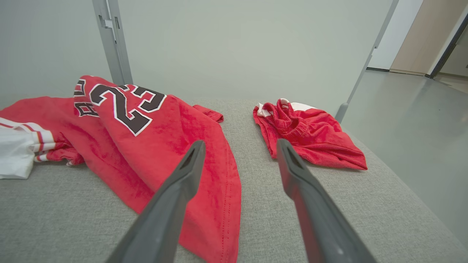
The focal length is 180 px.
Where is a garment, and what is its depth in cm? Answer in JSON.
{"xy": [125, 128], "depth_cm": 21.3}
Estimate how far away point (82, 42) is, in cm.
59.6
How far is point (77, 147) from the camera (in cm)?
21.3
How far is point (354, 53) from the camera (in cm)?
75.0
